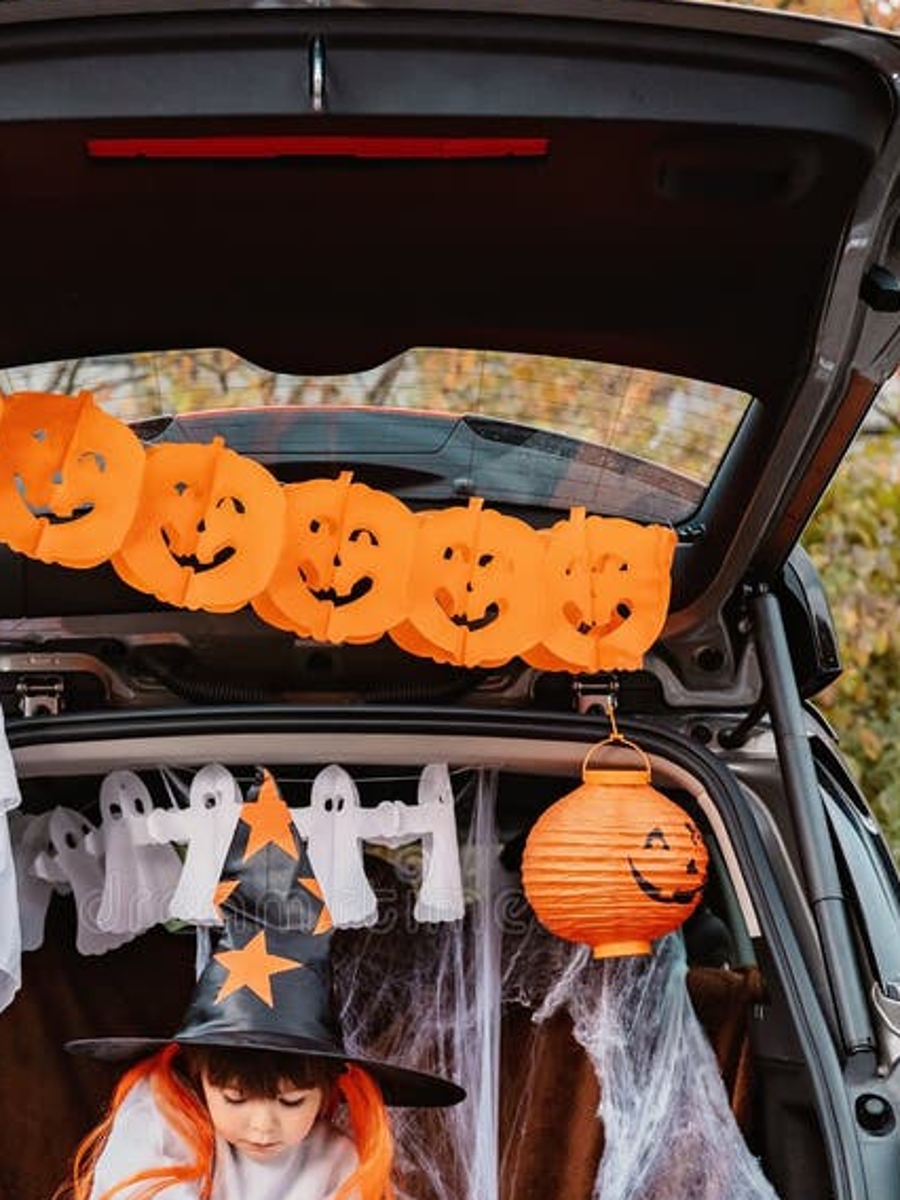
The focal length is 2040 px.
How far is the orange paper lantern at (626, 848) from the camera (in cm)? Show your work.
Endpoints: (650, 768), (534, 917)
Physical size ≈ 29.7 cm
Size in the image = √((650 − 534)² + (917 − 768)²) = 189 px
Distance from the camera = focal length × physical size / size in the image = 2040 × 29.7 / 189 = 320.6 cm
